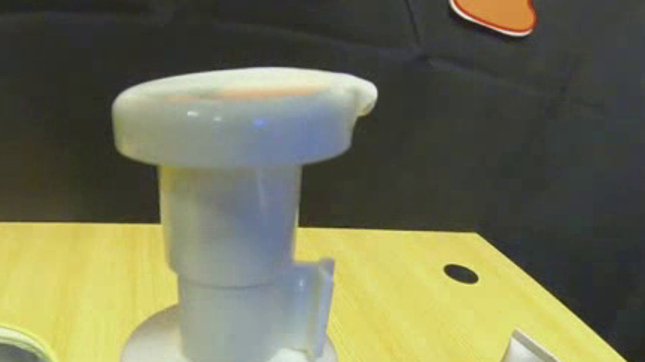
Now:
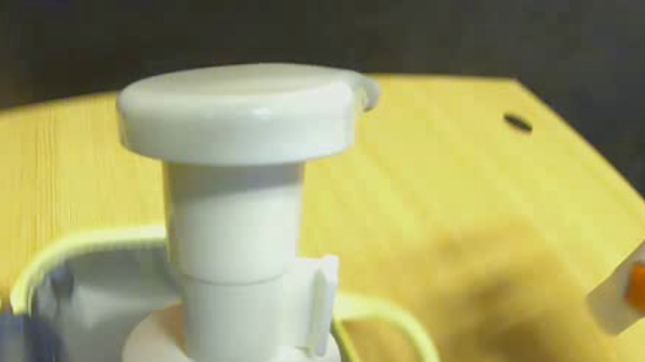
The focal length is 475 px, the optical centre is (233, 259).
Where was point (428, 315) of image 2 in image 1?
out of view
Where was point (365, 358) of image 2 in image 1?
out of view
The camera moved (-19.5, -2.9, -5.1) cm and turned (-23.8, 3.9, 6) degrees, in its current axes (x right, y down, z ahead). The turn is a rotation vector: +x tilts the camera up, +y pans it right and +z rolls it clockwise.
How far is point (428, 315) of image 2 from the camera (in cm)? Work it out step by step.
Match in image 1: out of view, so can't triangulate
Estimated depth ~ 37.9 cm
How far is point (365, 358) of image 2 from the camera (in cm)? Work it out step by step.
Match in image 1: out of view, so can't triangulate
Estimated depth ~ 35.0 cm
